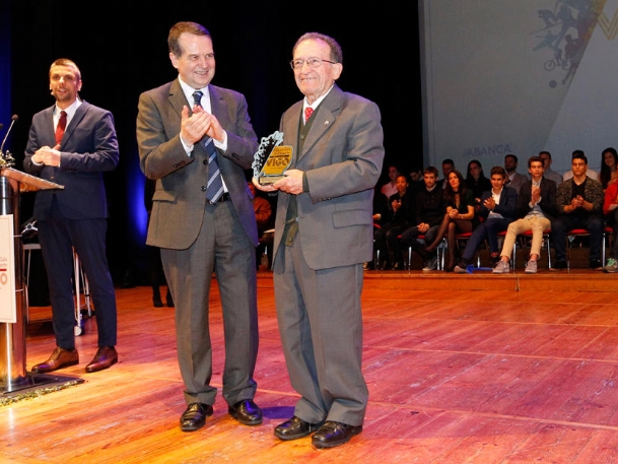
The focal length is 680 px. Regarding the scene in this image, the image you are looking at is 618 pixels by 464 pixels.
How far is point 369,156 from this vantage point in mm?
2332

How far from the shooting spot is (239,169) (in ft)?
8.88

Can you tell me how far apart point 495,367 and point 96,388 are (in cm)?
198

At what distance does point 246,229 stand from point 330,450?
2.90 ft

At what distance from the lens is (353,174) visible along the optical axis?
2.28m

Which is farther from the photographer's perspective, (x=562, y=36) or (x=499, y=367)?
(x=562, y=36)

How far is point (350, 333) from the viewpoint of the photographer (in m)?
2.36

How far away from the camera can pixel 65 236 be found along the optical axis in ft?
12.1

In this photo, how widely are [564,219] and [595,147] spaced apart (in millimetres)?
1990

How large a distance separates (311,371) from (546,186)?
18.8 ft

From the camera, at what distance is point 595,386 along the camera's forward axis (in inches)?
119

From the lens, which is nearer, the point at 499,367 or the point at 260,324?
the point at 499,367

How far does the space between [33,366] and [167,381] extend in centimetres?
89

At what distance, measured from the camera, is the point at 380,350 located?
4.02 m

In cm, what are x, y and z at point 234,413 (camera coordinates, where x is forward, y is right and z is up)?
(265, -29, -70)

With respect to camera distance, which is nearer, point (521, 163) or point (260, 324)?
point (260, 324)

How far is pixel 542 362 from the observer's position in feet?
11.6

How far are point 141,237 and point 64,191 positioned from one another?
18.7 ft

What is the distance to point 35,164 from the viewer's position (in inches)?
142

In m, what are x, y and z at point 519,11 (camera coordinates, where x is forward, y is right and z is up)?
(9.29, 2.82, 2.96)

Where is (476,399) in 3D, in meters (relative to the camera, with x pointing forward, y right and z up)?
(2.87, 0.69, -0.70)

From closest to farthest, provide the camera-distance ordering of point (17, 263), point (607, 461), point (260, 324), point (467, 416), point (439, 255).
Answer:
point (607, 461) < point (467, 416) < point (17, 263) < point (260, 324) < point (439, 255)

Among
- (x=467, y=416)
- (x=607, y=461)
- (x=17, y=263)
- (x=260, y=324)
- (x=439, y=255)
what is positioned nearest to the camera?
(x=607, y=461)
